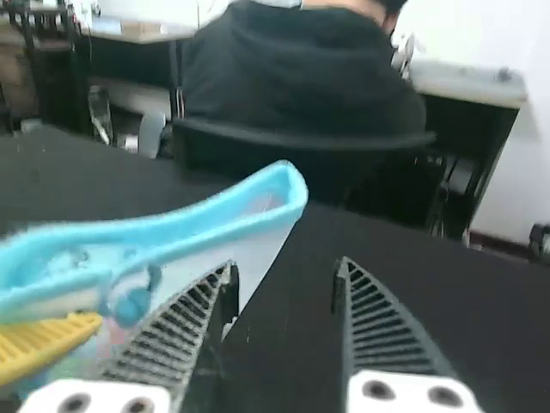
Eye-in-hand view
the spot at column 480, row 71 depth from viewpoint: 1230 millimetres.
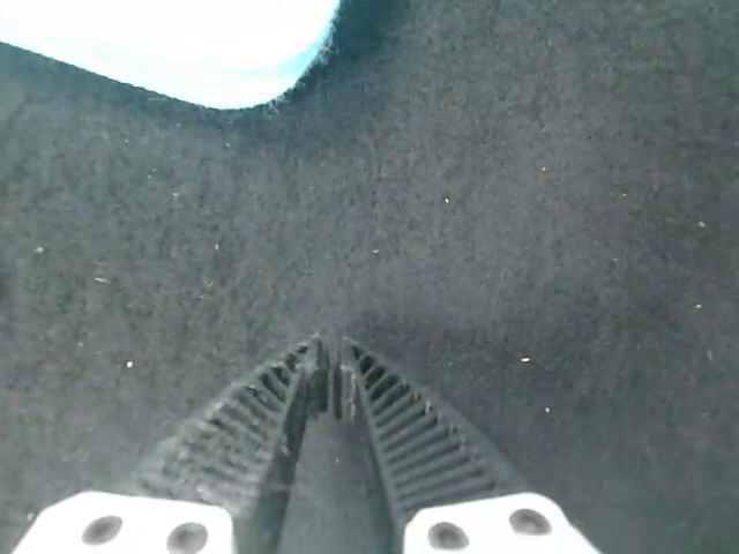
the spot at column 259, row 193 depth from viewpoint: 142 millimetres.
